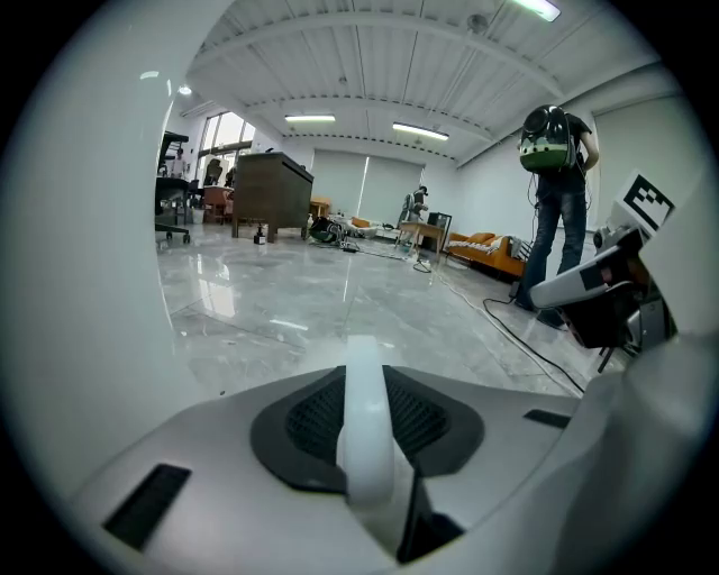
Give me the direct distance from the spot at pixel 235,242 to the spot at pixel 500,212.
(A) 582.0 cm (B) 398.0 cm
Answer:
B
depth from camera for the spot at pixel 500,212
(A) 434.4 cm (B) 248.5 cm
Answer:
B
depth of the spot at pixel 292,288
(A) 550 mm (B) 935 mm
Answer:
A
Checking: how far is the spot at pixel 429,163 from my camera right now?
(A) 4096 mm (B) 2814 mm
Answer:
A
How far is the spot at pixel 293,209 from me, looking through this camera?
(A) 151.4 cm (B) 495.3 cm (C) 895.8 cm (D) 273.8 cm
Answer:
A
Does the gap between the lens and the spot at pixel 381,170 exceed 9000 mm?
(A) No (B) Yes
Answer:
A
